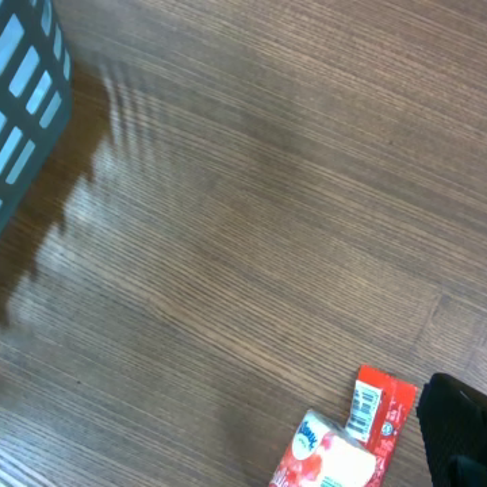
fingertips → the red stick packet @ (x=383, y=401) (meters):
0.216
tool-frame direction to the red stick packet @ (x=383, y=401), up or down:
down
